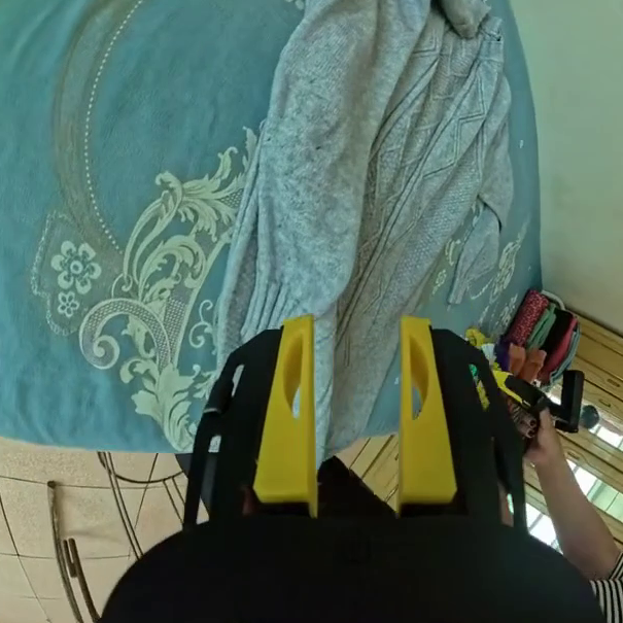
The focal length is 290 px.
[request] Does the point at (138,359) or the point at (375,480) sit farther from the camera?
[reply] point at (375,480)
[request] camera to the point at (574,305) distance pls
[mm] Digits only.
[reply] 1267
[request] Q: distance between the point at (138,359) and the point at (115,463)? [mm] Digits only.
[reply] 917
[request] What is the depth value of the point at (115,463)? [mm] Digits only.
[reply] 798
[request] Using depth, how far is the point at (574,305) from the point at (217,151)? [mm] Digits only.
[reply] 1958
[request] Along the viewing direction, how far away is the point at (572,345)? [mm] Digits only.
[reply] 1003
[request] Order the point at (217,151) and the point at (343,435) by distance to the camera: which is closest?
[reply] point at (217,151)
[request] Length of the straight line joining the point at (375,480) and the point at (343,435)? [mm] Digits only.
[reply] 1653
